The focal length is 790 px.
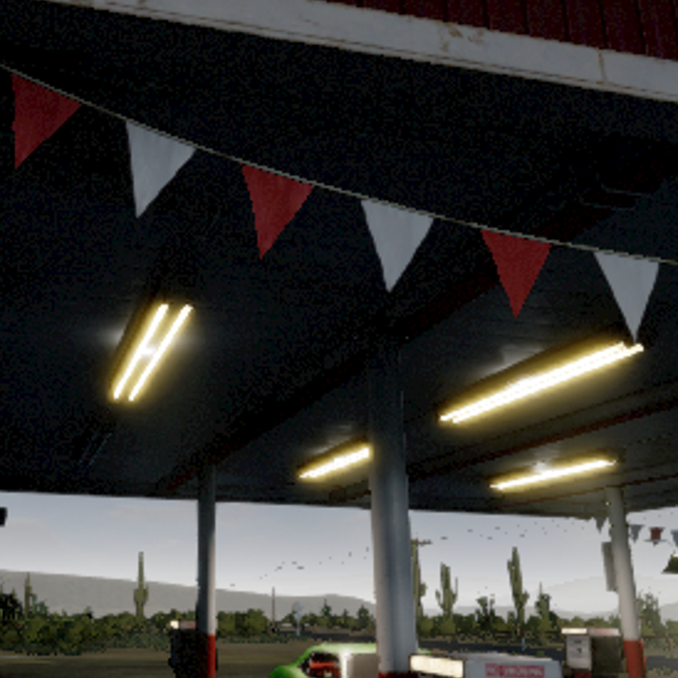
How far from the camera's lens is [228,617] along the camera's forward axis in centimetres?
5288

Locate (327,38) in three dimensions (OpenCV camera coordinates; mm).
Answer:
(-72, -1104, 3034)

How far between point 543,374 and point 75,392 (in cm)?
487

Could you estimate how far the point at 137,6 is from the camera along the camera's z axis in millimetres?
2760

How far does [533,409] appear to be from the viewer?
10056 mm

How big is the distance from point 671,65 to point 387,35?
4.14ft

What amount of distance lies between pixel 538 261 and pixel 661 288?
3.26m

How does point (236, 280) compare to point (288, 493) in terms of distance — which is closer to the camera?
point (236, 280)

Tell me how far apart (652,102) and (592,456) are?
976cm

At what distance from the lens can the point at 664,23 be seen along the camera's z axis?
376cm

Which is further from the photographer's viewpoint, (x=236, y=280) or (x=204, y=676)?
(x=204, y=676)

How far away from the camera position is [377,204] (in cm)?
333

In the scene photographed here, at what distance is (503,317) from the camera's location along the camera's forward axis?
6894 millimetres

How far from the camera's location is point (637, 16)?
371 cm

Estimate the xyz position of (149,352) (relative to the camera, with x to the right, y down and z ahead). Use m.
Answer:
(-1.74, 0.13, 6.95)

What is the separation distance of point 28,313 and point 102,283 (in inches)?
37.5

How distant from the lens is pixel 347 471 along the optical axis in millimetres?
14263

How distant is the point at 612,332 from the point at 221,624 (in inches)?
1937

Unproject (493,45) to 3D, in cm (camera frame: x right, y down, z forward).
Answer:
(55, -113, 333)

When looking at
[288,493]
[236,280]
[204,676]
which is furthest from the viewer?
[288,493]

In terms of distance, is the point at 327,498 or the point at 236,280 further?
the point at 327,498

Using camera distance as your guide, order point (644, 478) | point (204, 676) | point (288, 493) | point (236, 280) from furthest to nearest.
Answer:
point (288, 493) > point (644, 478) > point (204, 676) > point (236, 280)

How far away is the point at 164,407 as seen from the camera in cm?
939
